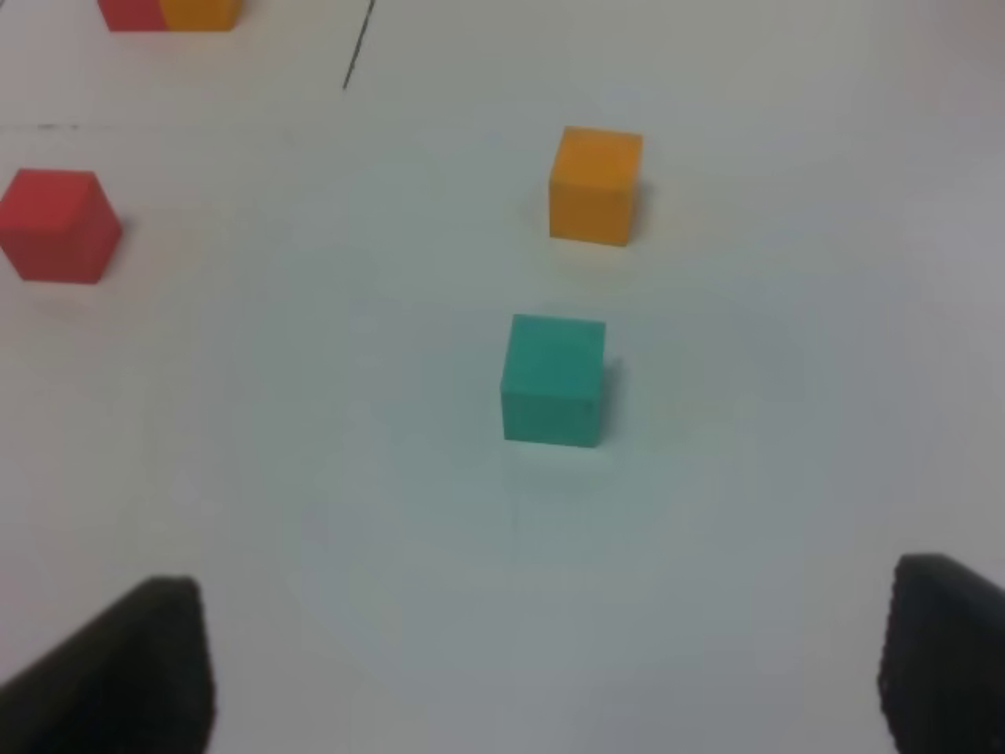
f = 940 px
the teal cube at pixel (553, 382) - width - 42 mm
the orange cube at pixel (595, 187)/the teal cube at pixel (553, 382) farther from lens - The orange cube
